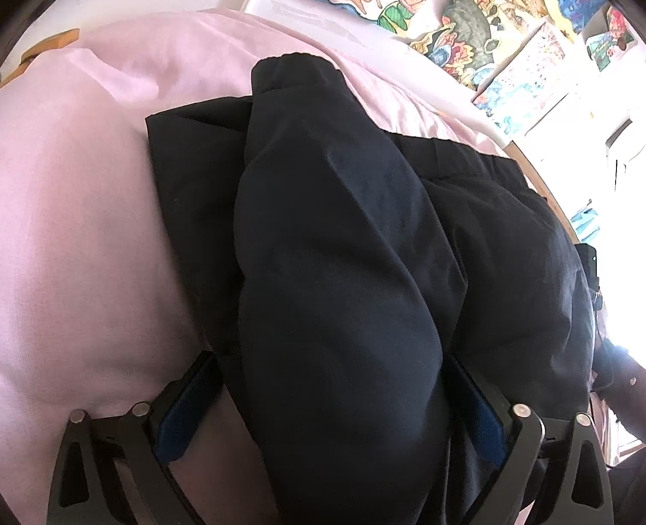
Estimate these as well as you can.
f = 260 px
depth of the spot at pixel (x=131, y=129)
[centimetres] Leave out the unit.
8.8
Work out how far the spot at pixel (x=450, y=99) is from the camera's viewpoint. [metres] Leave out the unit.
0.489
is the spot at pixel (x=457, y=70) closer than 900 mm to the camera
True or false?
true
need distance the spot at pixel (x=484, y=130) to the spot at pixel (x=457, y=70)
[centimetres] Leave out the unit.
24.2
